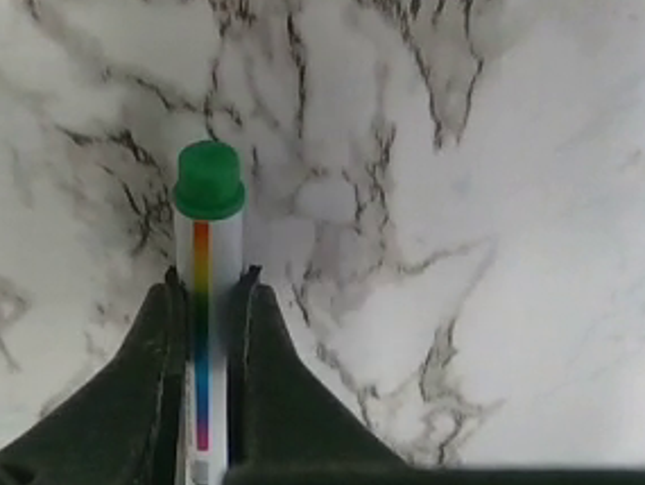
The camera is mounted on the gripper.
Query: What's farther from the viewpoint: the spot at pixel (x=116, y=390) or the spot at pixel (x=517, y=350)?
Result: spot at pixel (x=517, y=350)
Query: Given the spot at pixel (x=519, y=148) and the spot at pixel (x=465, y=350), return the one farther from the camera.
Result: spot at pixel (x=465, y=350)
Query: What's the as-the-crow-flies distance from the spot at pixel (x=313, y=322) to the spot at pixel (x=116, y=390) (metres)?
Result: 0.071
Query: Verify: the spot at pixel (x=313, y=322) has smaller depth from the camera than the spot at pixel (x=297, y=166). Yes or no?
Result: No.
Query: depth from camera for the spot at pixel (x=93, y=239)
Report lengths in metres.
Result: 0.147
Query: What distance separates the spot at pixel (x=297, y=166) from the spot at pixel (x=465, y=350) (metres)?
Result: 0.055
